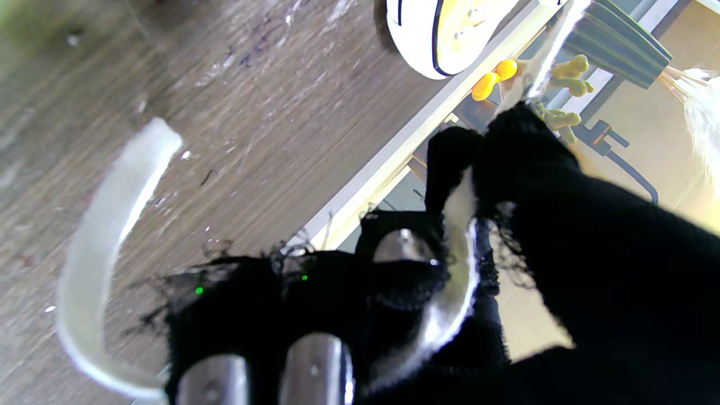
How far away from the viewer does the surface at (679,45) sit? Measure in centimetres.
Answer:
44.6 centimetres
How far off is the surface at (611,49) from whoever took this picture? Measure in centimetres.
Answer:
44.9 centimetres
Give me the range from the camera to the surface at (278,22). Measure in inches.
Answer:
4.9 inches
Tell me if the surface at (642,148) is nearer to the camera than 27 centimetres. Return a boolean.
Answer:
false
